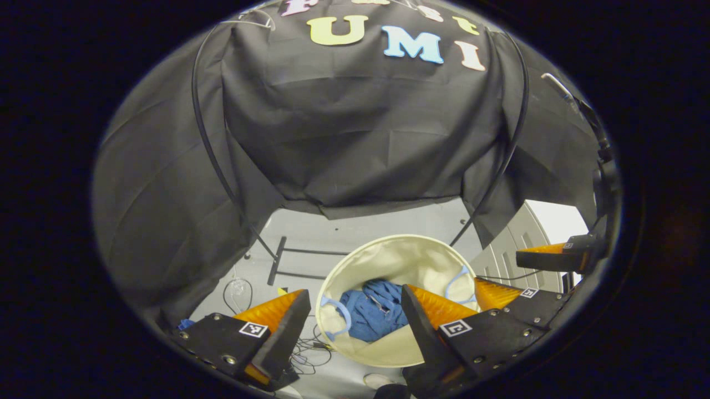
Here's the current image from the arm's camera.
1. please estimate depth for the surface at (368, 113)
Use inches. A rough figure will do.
around 33 inches
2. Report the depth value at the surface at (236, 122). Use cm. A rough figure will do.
around 78 centimetres
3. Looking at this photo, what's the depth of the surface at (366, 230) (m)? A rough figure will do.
around 1.14 metres
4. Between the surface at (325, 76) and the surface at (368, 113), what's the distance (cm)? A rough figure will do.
around 34 centimetres
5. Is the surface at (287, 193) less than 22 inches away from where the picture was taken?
nope
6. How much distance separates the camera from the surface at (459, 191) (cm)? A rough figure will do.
around 126 centimetres
